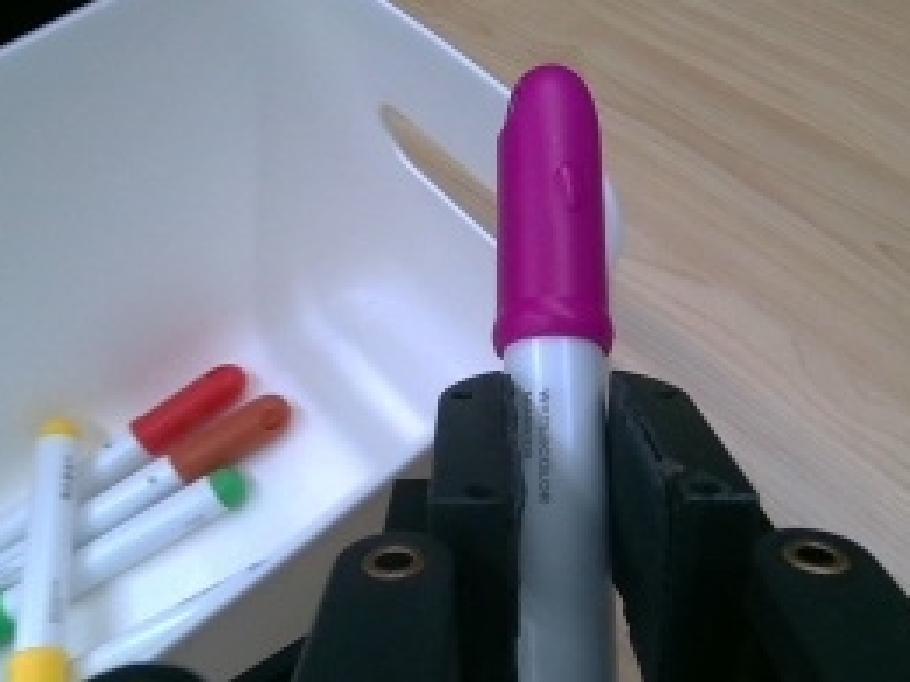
Relative to the yellow cap at <36, 676>, which way is the magenta-capped marker at <551, 232> in the photo: right or left? Return JSON.
=> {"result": "right"}
Does the magenta-capped marker at <551, 232> measure more than 3.7 cm in width? Return JSON.
=> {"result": false}
To be placed on the magenta-capped marker at <551, 232>, does the yellow cap at <36, 676> have to go down or up in the frame? Return JSON.
=> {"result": "up"}
Look at the yellow cap at <36, 676>. Is the magenta-capped marker at <551, 232> farther from the camera than that, or closer? Return JSON.
=> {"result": "closer"}
